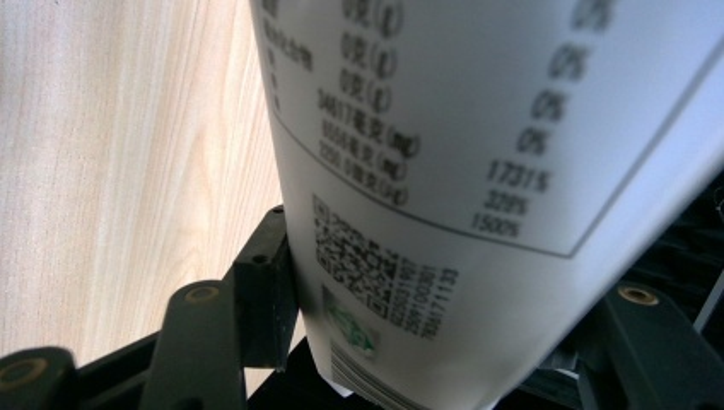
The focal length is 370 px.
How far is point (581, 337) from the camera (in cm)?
7.3
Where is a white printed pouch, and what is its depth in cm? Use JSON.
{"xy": [444, 128], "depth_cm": 4.2}
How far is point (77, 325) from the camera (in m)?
0.170
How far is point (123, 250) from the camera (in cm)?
18.0
